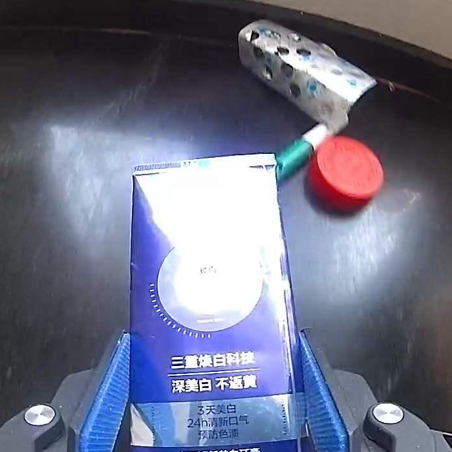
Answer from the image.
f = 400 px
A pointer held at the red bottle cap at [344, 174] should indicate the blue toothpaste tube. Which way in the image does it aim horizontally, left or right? left
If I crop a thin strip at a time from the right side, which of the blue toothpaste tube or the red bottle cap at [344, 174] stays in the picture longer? the blue toothpaste tube
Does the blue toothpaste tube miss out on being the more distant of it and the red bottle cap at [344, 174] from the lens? yes
